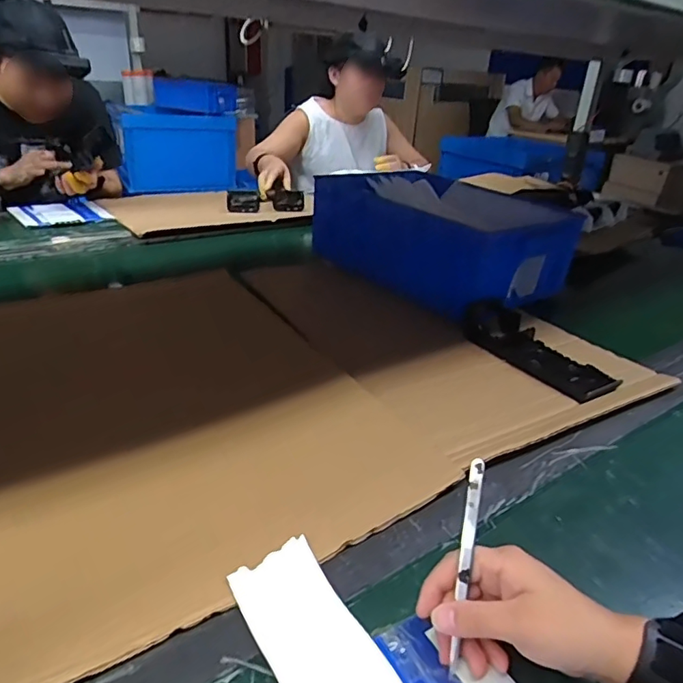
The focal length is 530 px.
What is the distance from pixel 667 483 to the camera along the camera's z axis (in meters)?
0.538

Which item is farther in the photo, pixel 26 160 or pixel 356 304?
pixel 26 160

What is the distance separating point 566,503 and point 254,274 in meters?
0.726

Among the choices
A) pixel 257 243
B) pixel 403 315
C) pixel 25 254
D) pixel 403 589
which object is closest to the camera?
pixel 403 589

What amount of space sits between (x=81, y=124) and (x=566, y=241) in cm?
124.9

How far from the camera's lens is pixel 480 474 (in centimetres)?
34.9

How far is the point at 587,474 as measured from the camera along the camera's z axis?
1.748 feet

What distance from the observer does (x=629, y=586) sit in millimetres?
418

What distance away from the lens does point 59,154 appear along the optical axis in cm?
138.8

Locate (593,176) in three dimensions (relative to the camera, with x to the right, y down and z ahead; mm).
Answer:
(1031, -674, 2154)

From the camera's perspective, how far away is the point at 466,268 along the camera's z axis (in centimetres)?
78.6

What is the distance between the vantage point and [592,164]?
227.1cm

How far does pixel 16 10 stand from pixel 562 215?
1.235 meters

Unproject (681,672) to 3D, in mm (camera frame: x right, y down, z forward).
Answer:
(189, 184, 294)

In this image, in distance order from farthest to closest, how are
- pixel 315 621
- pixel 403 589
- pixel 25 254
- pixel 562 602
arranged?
pixel 25 254
pixel 403 589
pixel 315 621
pixel 562 602

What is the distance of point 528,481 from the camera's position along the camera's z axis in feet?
1.701

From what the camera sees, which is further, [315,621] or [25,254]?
[25,254]

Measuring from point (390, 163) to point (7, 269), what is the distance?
3.627ft

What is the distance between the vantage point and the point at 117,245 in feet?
3.463

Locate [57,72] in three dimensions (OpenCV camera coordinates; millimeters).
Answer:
(-658, -625, 1223)

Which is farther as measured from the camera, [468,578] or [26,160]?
[26,160]

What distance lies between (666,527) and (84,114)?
1531 millimetres

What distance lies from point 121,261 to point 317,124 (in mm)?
955
